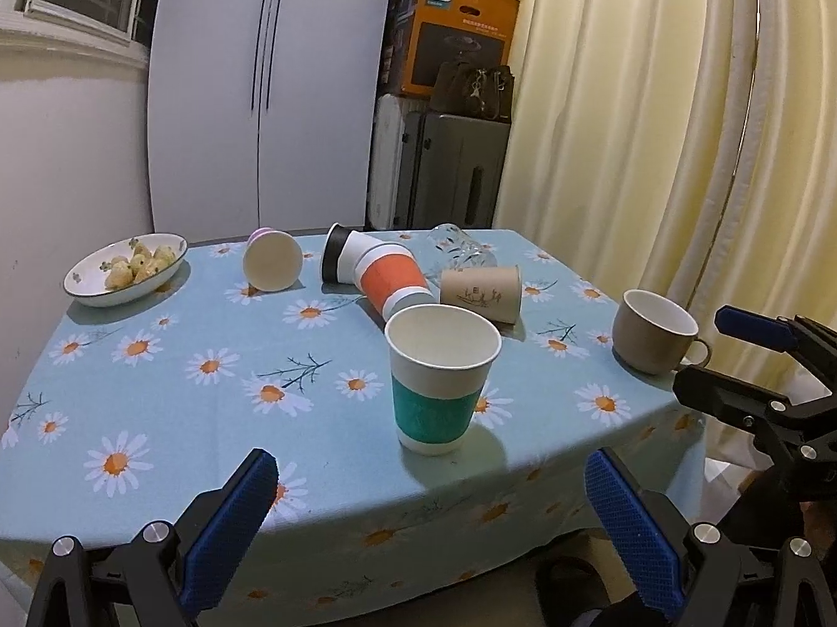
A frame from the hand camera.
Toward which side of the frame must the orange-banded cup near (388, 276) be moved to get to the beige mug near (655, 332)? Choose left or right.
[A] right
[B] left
A
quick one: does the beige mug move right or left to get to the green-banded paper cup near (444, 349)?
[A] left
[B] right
A
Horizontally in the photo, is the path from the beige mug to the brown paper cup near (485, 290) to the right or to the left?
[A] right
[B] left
B
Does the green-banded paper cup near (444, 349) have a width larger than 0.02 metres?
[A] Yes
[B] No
A
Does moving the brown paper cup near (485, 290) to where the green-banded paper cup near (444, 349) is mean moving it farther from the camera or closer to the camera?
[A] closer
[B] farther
A
